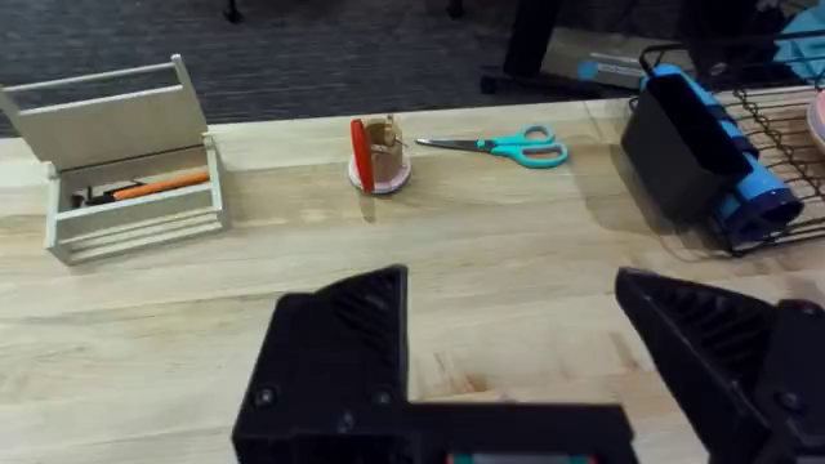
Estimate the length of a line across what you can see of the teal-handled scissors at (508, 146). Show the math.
True span ≈ 17.2 cm
Edges: (441, 146), (566, 146)
Span in the image = 566 − 441 = 125 px
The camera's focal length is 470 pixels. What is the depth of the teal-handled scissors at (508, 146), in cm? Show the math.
Depth = focal length × true span ÷ span in the image = 470 × 17.2 ÷ 125 = 64.7 cm
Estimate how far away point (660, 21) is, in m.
2.33
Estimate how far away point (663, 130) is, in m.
0.52
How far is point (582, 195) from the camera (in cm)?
61.6
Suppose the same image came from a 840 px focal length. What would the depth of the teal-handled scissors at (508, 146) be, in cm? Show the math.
Depth = focal length × true span ÷ span in the image = 840 × 17.2 ÷ 125 = 115.6 cm
